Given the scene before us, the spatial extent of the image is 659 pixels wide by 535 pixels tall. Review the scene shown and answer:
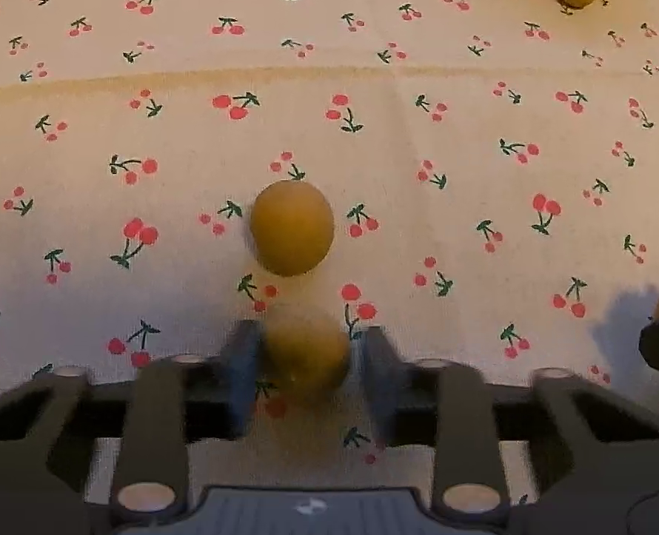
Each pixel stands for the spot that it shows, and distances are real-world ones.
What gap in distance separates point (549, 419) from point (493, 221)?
0.126 meters

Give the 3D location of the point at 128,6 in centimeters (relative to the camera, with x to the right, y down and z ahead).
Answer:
(-9.1, -11.7, 21.8)

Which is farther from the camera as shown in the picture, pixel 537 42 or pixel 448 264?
pixel 537 42

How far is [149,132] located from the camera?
0.193 metres

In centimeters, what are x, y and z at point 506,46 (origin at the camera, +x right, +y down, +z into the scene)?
(8.5, -10.3, 23.8)

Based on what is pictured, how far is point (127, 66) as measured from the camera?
0.668 feet

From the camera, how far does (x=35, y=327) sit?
6.27 inches

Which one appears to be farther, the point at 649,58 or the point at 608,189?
the point at 649,58

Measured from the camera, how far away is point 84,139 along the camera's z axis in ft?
0.617

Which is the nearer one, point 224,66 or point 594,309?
point 594,309

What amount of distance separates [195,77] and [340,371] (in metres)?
0.129

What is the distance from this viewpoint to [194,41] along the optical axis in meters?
0.213

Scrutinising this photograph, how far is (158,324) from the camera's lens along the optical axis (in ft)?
0.546

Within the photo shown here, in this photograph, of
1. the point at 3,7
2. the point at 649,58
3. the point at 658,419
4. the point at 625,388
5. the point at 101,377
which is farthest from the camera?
the point at 649,58

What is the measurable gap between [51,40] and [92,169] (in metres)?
0.076

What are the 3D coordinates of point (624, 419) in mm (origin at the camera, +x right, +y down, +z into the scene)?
(48, 26, 80)

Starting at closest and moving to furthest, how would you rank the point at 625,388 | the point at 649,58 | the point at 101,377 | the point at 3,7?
the point at 101,377 < the point at 625,388 < the point at 3,7 < the point at 649,58

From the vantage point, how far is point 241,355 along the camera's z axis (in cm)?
11.7

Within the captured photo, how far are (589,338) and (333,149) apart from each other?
0.387ft

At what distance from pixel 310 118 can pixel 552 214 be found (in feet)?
0.333

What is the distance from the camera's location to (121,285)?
6.67 inches

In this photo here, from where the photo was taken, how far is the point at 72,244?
0.172m

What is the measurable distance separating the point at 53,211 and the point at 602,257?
0.205 m
